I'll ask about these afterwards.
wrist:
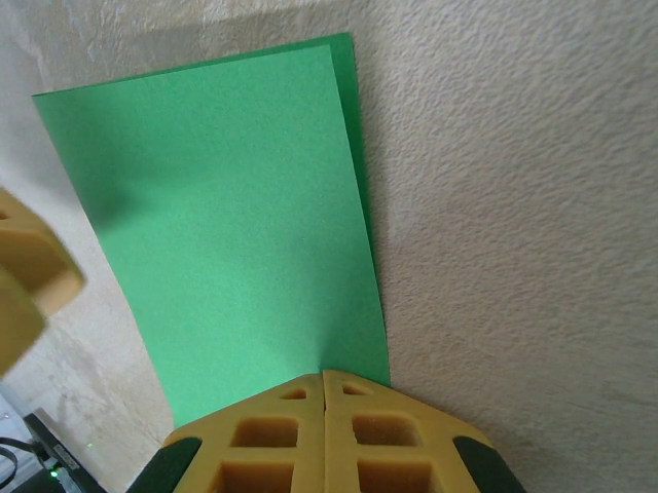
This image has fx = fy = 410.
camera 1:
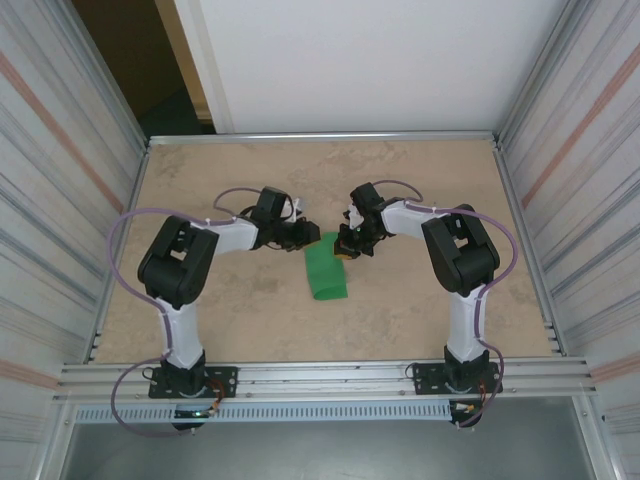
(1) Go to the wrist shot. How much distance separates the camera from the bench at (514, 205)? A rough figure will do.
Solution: 5 cm
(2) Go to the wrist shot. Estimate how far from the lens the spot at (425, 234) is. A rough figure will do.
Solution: 6 cm
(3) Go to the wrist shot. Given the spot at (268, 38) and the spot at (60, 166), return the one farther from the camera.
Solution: The spot at (60, 166)
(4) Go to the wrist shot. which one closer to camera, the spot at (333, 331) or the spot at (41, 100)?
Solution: The spot at (333, 331)
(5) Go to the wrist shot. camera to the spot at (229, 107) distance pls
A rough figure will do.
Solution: 7 cm
